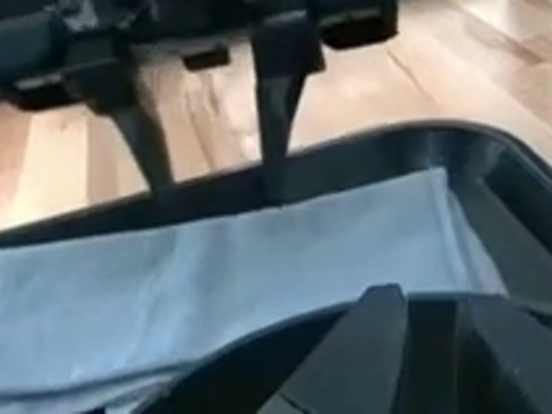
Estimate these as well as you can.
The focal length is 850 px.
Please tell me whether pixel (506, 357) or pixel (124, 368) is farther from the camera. pixel (124, 368)
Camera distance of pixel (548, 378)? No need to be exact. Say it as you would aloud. seventy-eight millimetres
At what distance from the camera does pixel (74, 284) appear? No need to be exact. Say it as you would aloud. four hundred three millimetres
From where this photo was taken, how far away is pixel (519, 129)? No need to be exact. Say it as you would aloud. four hundred eighty-seven millimetres
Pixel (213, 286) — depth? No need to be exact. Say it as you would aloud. three hundred seventy-nine millimetres
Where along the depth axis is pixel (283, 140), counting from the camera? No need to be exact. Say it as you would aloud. three hundred sixty-five millimetres
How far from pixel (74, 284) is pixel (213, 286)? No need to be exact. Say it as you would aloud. seventy millimetres
